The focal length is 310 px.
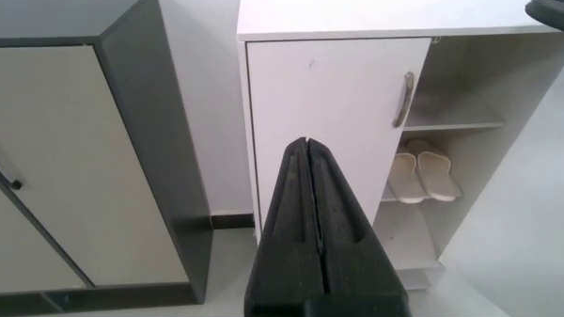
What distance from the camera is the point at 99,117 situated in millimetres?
468

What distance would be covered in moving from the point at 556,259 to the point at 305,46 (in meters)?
0.669

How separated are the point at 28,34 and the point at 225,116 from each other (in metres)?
0.479

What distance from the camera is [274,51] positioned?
41.9 cm

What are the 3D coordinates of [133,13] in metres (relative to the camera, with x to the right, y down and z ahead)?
(-0.246, -0.238, 0.512)

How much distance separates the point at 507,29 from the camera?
1.387ft

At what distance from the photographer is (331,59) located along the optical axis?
435 mm

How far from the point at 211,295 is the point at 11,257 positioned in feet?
1.738

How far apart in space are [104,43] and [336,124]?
358 millimetres

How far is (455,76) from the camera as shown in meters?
0.803

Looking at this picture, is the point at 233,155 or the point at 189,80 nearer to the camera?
the point at 189,80

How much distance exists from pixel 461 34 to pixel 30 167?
0.712 metres

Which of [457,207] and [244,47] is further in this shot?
[457,207]

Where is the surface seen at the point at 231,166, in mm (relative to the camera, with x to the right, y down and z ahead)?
(-160, 25, 972)

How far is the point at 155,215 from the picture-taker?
630 millimetres

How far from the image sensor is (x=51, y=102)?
45.0 cm

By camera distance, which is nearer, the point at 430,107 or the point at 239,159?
the point at 430,107

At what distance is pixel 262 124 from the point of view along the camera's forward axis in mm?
497

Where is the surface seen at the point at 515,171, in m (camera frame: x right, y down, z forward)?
(0.470, 0.027, 0.625)

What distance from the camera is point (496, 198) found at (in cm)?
67.9

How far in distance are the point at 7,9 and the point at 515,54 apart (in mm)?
880

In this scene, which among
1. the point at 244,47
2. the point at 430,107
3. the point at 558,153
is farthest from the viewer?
the point at 430,107

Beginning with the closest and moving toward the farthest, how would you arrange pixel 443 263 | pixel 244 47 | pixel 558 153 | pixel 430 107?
pixel 244 47 → pixel 558 153 → pixel 430 107 → pixel 443 263
